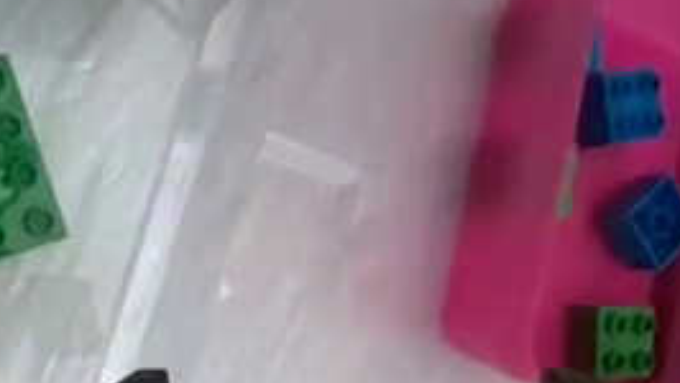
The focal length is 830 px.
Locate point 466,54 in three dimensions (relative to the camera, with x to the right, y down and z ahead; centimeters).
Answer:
(5.4, -5.8, 37.6)

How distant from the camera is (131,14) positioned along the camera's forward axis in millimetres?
309

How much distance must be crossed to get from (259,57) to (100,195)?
8.3 centimetres

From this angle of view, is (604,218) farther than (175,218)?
Yes

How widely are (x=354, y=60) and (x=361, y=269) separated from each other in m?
0.086

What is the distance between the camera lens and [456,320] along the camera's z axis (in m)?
0.351

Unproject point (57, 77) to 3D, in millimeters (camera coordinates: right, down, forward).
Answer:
(-101, -41, 295)

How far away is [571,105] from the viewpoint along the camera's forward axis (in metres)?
0.316

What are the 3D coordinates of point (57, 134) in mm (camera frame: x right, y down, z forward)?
(-101, -21, 294)

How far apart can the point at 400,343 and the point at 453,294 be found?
0.103ft

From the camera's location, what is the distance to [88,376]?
291 mm

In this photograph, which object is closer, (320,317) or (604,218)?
(320,317)

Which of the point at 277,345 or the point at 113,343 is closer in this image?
the point at 113,343

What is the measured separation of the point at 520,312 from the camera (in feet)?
1.005

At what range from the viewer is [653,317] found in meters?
0.381

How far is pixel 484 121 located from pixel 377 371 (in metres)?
0.119

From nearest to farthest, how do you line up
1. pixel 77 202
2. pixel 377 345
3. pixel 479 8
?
1. pixel 77 202
2. pixel 377 345
3. pixel 479 8

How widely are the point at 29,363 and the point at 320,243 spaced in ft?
0.402

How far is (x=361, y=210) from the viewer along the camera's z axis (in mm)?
347

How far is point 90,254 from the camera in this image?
29.5 centimetres

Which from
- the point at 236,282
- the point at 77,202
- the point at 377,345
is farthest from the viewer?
the point at 377,345

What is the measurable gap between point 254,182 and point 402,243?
7.1 centimetres

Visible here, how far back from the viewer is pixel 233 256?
0.320m
